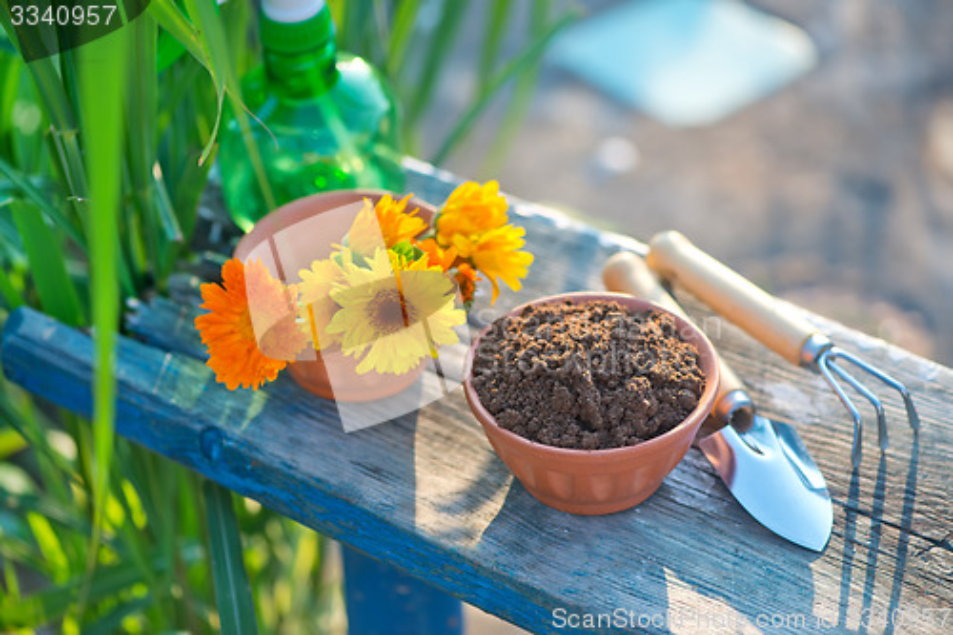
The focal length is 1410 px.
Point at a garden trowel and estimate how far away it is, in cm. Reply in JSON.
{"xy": [744, 439], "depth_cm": 81.8}
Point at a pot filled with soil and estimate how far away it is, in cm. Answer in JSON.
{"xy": [591, 397], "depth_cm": 75.5}
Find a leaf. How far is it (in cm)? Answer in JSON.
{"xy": [103, 235], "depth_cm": 57.8}
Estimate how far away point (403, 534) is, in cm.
79.1
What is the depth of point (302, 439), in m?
0.84
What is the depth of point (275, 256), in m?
0.85
